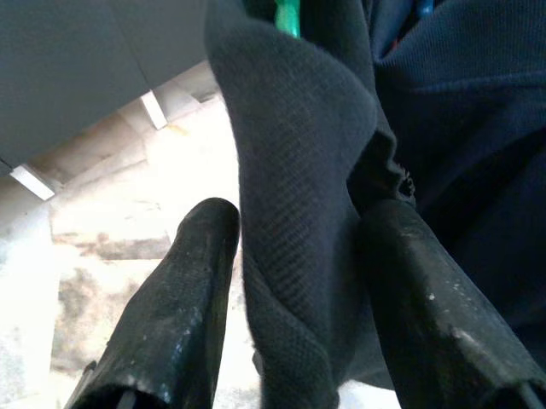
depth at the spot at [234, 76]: 6.2 centimeters
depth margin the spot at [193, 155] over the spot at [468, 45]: 88.8 centimeters
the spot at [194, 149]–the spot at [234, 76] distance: 96.4 centimeters
